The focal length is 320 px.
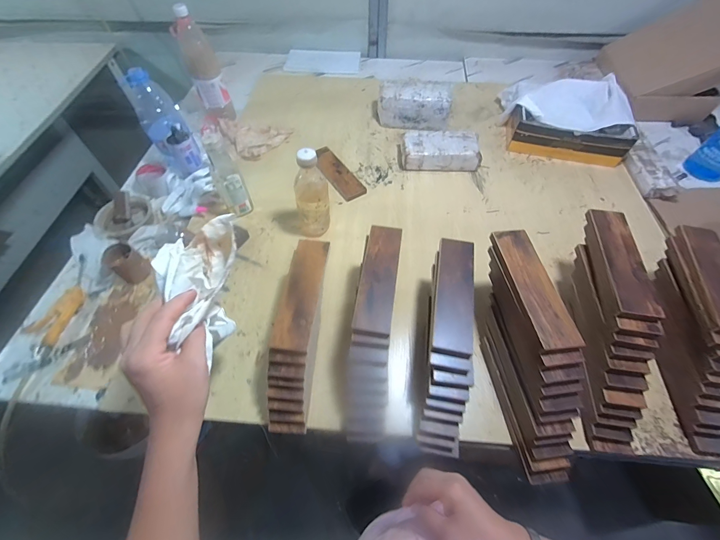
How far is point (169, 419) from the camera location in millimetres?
295

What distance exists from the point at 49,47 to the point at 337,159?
1363 millimetres

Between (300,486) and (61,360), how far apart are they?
38.72 inches

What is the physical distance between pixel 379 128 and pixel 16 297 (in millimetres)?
1875

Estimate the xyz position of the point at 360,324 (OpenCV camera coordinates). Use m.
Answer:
(0.001, 0.085, 0.491)

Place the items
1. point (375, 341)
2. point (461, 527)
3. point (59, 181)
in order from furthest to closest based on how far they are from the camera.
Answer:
point (59, 181) > point (375, 341) > point (461, 527)

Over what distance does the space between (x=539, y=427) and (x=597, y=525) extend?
122.1 cm

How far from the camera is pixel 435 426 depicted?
505mm

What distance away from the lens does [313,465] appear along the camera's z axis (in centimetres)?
127.1

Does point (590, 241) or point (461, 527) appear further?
point (590, 241)

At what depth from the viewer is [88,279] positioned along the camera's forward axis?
28.41 inches

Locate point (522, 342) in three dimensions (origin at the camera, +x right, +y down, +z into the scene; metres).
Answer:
(0.256, 0.115, 0.501)

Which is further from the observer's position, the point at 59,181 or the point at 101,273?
the point at 59,181

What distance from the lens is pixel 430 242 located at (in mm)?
772

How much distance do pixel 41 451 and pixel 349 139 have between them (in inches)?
67.62

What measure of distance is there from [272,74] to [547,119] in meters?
0.959

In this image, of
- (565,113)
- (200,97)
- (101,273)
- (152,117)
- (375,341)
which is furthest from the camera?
(200,97)

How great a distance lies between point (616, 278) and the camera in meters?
0.517

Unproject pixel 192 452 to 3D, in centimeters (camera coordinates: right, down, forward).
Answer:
(-16.0, 17.5, 30.5)

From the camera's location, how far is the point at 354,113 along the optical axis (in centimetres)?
108.2

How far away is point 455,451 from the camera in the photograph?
50.9 cm

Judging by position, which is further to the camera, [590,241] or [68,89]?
[68,89]

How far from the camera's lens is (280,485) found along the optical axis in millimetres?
1234
